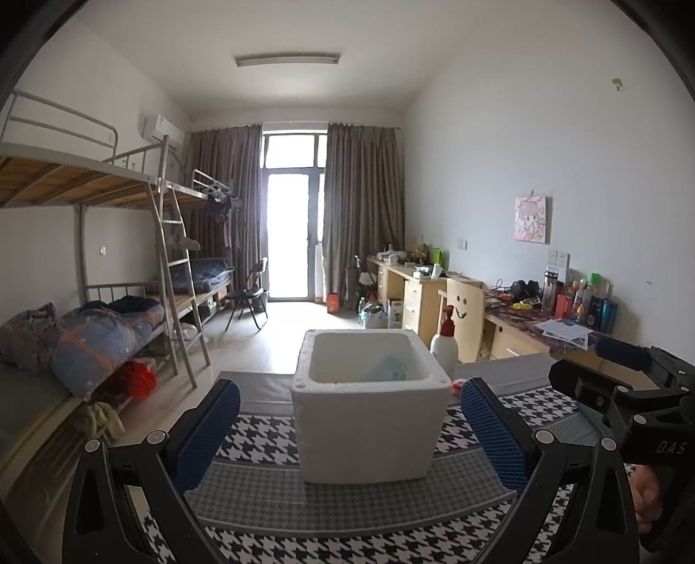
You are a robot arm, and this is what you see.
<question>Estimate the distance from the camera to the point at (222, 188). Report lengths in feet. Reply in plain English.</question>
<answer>Somewhere near 9.4 ft.</answer>
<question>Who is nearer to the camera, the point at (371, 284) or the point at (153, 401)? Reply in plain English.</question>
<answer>The nearer one is the point at (153, 401).</answer>
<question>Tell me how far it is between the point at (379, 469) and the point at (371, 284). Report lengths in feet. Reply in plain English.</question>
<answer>~9.9 ft</answer>
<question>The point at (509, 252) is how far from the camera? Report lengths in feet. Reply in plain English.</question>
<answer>It's about 5.4 ft away.</answer>
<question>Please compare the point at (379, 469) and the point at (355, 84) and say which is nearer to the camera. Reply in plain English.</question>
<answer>The point at (379, 469) is closer.</answer>
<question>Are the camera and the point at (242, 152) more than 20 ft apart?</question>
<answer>nope</answer>
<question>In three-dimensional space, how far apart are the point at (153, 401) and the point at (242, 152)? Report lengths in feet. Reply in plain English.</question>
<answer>Looks like 11.1 ft.</answer>
